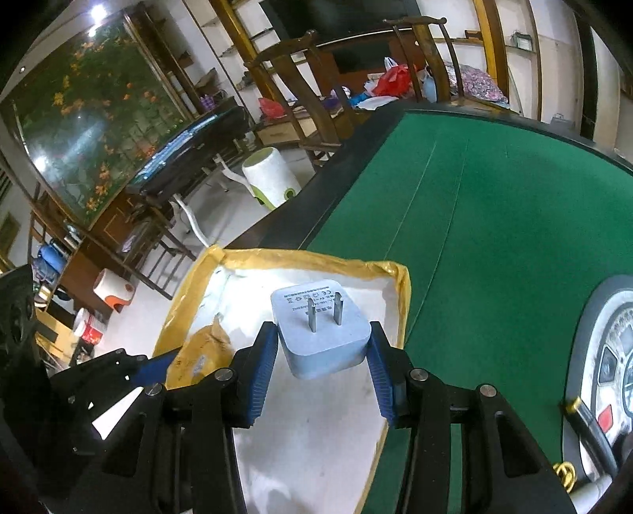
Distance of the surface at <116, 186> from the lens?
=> about 168.8 cm
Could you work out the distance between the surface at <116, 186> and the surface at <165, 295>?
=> about 142.2 cm
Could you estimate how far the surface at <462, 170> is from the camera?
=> about 23.1 cm
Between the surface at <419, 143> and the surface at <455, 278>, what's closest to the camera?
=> the surface at <455, 278>
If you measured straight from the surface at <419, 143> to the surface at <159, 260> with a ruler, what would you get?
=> about 194.8 cm
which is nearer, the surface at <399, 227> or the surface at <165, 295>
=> the surface at <399, 227>
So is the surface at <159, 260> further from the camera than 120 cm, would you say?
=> yep
